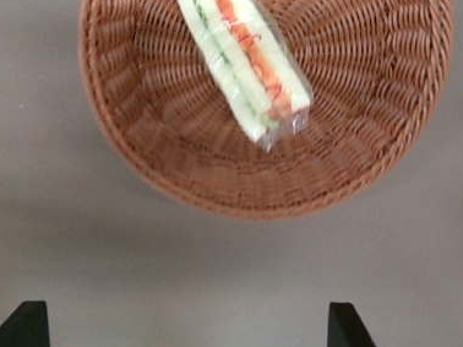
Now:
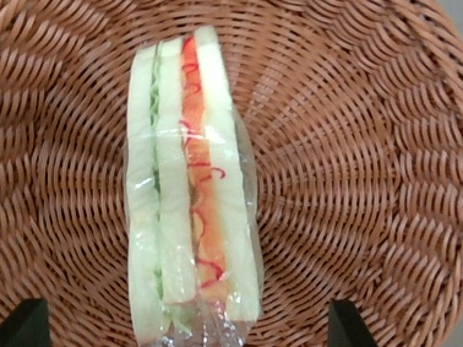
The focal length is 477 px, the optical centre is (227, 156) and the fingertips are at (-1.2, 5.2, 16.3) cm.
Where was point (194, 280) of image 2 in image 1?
[268, 98]
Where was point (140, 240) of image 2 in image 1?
[231, 92]
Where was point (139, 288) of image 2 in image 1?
[242, 116]
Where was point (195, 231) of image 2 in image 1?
[258, 74]
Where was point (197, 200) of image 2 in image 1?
[252, 57]
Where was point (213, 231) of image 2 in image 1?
[267, 69]
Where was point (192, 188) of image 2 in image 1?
[246, 52]
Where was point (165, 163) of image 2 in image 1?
[225, 46]
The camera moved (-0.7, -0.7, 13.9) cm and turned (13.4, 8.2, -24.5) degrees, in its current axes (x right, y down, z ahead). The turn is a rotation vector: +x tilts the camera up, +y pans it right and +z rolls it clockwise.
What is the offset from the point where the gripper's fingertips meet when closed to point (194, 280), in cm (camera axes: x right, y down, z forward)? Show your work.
Match in image 1: (268, 98)
Lens distortion: small
With the camera's turn undone = (268, 98) rotated by (-13.4, -8.2, 24.5) degrees = (198, 215)
Disparity in y = 215 − 280 = -65 px
Pixels from centre = 215 − 156 = 59 px
Depth = (focal length × move down − pixels from centre × move ahead) ÷ disparity = (477 × (-0.7) − 59 × 13.9) ÷ (-65) = (-333.9 − 820.1) ÷ (-65) = -1154 ÷ (-65) = 17.8 cm
Right of the camera = (x − centre x) × depth ÷ focal length = (194 − 227) × 17.8 ÷ 477 = -1.2 cm
Down from the camera = (y − centre y) × depth ÷ focal length = (280 − 156) × 17.8 ÷ 477 = 4.6 cm
Offset = (right, down, depth) − fingertips = (-1.2, 4.6, 17.8) − (-1.2, 5.2, 16.3) = (0.0, -0.6, 1.5) cm
Between the fingers? maybe
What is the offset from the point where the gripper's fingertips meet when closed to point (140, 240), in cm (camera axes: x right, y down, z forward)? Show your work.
Match in image 1: (231, 92)
Lens distortion: small
With the camera's turn undone = (231, 92) rotated by (-13.4, -8.2, 24.5) degrees = (167, 194)
Disparity in y = 194 − 240 = -46 px
Pixels from centre = 194 − 156 = 38 px
Depth = (focal length × move down − pixels from centre × move ahead) ÷ disparity = (477 × (-0.7) − 38 × 13.9) ÷ (-46) = (-333.9 − 528.2) ÷ (-46) = -862.1 ÷ (-46) = 18.7 cm
Right of the camera = (x − centre x) × depth ÷ focal length = (140 − 227) × 18.7 ÷ 477 = -3.4 cm
Down from the camera = (y − centre y) × depth ÷ focal length = (240 − 156) × 18.7 ÷ 477 = 3.3 cm
Offset = (right, down, depth) − fingertips = (-3.4, 3.3, 18.7) − (-1.2, 5.2, 16.3) = (-2.2, -1.9, 2.4) cm
Between the fingers? no
